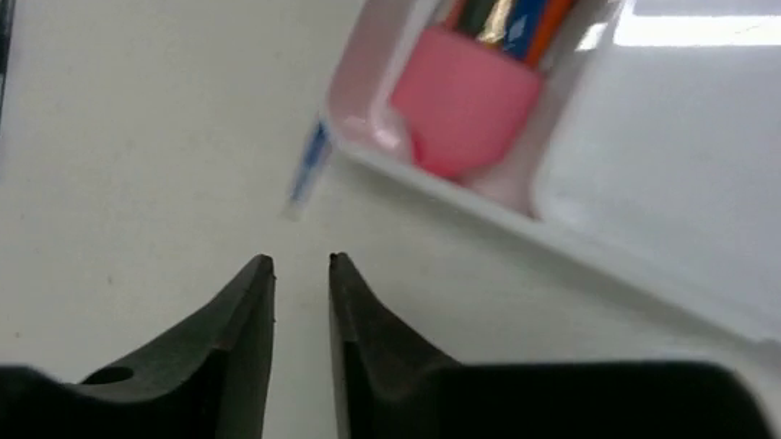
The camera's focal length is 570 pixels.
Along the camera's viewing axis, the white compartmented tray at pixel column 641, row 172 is 18.1 cm out.
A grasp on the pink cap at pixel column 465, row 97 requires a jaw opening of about 3.8 cm.
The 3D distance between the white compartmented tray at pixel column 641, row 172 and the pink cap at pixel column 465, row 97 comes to 6.6 cm.
